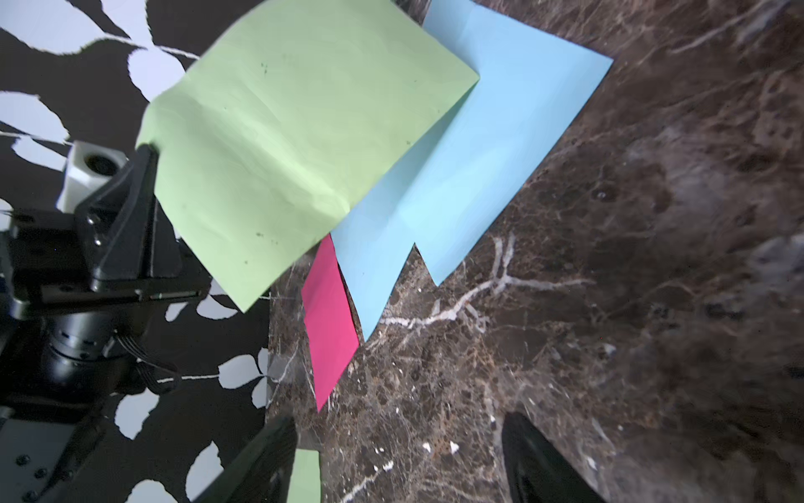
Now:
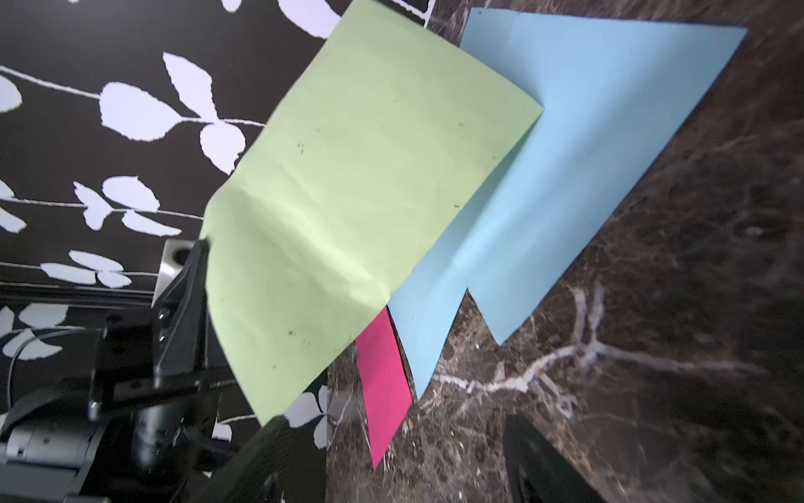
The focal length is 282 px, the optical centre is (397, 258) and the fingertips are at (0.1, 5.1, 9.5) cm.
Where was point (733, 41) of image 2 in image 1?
[606, 66]
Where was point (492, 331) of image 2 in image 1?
[432, 276]
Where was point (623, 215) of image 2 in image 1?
[532, 183]
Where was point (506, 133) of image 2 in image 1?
[448, 92]
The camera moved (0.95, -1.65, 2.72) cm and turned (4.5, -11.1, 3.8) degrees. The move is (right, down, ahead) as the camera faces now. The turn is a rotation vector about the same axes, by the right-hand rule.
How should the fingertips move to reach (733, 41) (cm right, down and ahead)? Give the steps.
Same point in image 1: (606, 66)
Lens distortion: small
Corrected for the turn = (606, 66) rotated by (-4.5, 11.1, -3.8) degrees = (674, 50)
Parallax in x = 674 − 733 = -59 px
Pixels from centre = 674 − 397 = 277 px
Depth = (focal length × move right − pixels from centre × move ahead) / parallax = (282 × 0.95 − 277 × 2.72) / (-59) = (267.9 − 753.44) / (-59) = -485.54 / (-59) = 8.2 cm
Right of the camera ≈ 9.8 cm
Down from the camera ≈ -5.9 cm
Offset = (right, down, depth) − fingertips = (9.8, -5.9, 8.2) − (0.1, 5.1, 9.5) = (9.7, -11.0, -1.3) cm
Would the fingertips close on that exact spot? no
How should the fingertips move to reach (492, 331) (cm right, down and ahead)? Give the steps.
Same point in image 1: (432, 276)
Lens distortion: small, but non-square pixels can throw off triangulation
Depth ≈ 17.8 cm
Right of the camera ≈ 6.0 cm
Down from the camera ≈ 4.3 cm
Offset = (right, down, depth) − fingertips = (6.0, 4.3, 17.8) − (0.1, 5.1, 9.5) = (5.9, -0.8, 8.3) cm
Would the fingertips close on that exact spot? no
